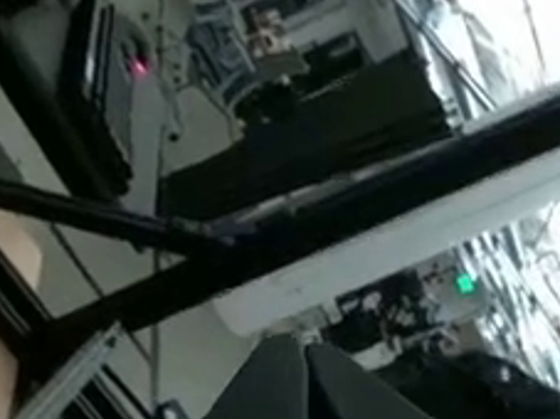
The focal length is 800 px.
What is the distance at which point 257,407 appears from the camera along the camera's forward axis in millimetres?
82

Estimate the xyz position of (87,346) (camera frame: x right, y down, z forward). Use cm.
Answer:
(-17.8, 12.6, 72.2)

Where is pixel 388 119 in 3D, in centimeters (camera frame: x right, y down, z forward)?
(45.3, -37.8, 342.7)

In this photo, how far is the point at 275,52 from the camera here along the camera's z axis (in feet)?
15.211

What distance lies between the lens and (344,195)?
2.255 ft

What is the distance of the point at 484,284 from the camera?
4.834 metres

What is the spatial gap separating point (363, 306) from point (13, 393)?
3.798 m

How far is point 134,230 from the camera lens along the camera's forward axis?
0.693m

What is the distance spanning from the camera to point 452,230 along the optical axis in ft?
13.240

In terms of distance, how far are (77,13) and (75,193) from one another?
0.292m

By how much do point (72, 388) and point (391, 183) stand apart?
335 mm

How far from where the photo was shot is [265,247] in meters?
0.696

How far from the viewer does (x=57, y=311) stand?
77.7 cm

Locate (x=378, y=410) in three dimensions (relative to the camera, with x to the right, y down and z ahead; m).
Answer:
(0.010, 0.021, 0.083)

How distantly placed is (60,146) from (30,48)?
0.129 m

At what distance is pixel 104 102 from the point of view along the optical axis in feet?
3.447
